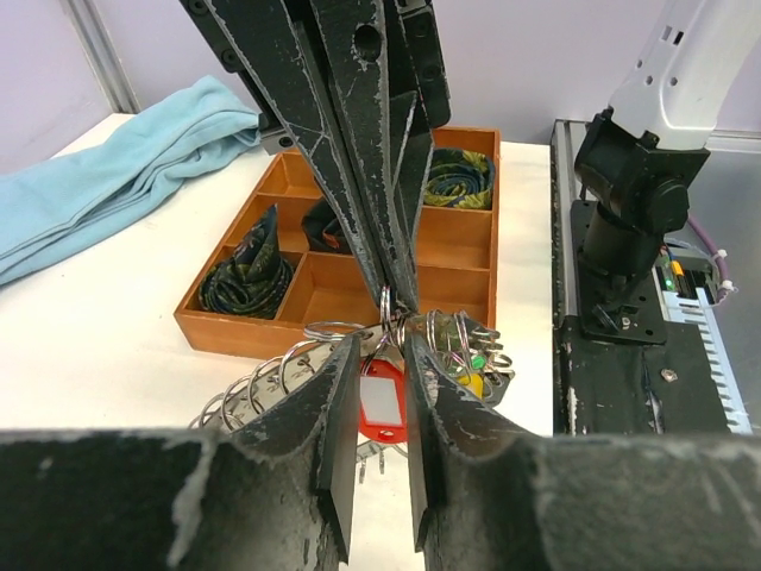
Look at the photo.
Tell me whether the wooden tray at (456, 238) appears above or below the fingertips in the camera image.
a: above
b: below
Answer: a: above
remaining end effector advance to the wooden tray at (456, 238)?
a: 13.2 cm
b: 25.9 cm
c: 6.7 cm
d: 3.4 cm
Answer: b: 25.9 cm
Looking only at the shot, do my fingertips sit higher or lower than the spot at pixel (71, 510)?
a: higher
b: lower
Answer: a: higher
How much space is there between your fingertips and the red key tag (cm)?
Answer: 1.7 cm
